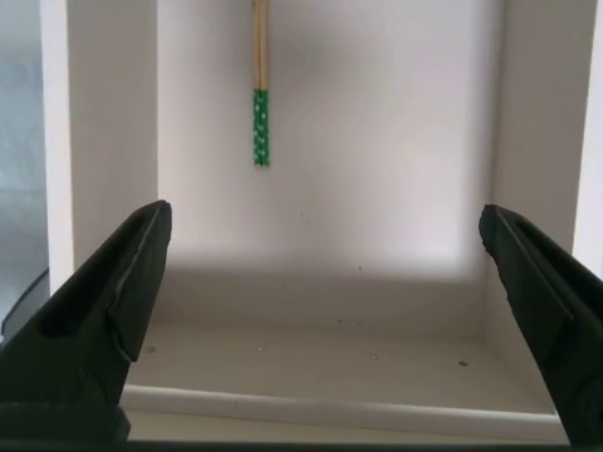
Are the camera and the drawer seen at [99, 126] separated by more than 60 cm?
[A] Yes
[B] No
B
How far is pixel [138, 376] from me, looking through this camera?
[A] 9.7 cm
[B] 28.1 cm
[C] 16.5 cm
B
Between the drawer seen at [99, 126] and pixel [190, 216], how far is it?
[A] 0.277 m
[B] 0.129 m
B
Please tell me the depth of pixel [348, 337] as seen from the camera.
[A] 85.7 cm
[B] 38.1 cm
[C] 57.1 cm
B
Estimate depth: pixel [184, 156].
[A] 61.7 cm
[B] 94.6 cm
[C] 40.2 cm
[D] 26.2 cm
C
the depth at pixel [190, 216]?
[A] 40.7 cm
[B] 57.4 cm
A
